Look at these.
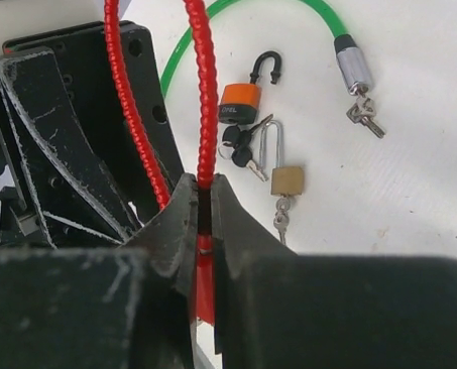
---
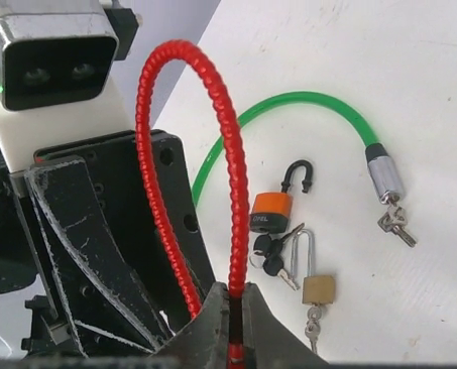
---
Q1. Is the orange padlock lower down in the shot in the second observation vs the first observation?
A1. yes

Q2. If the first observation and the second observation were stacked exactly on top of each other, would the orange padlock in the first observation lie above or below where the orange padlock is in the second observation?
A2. above

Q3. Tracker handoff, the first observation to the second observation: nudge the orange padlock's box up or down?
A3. down

